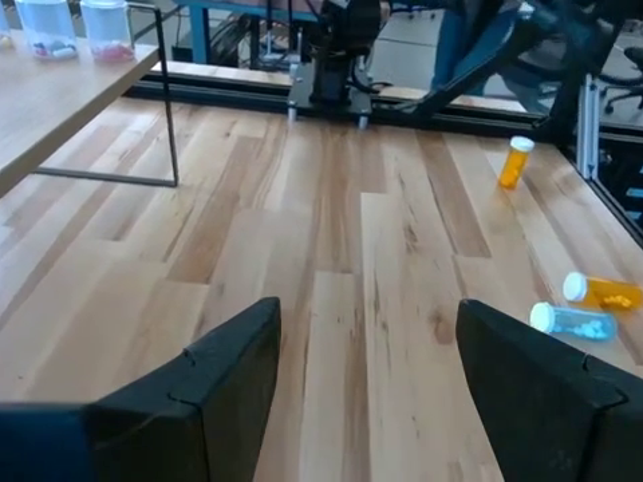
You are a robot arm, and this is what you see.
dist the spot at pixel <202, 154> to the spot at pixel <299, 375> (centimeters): 33.8
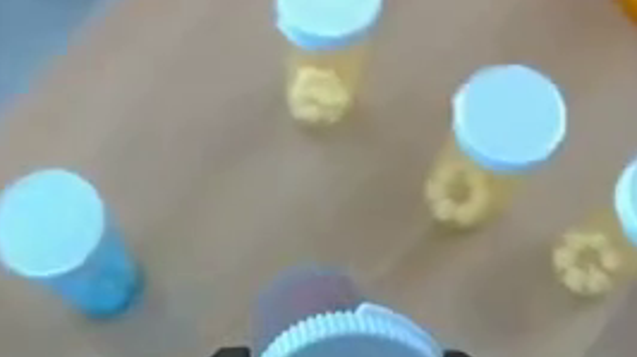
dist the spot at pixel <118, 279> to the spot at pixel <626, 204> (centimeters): 13.4
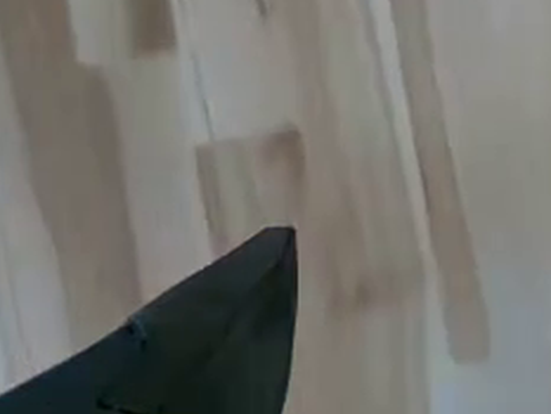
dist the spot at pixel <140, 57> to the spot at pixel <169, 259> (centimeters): 8.2
